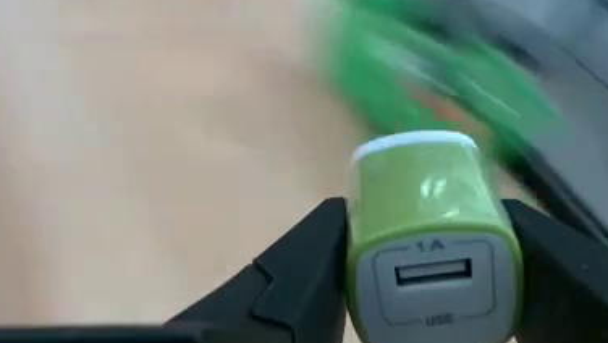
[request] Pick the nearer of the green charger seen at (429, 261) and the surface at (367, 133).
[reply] the green charger seen at (429, 261)
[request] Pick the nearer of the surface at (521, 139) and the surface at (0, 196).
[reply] the surface at (0, 196)
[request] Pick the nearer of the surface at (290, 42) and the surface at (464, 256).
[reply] the surface at (464, 256)
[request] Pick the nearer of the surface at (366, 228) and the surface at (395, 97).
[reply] the surface at (366, 228)
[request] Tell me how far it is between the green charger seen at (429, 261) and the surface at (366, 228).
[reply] around 0.4 inches
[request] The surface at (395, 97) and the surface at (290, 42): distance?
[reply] around 4.1 inches
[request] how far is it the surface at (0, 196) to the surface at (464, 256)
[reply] around 9.7 inches
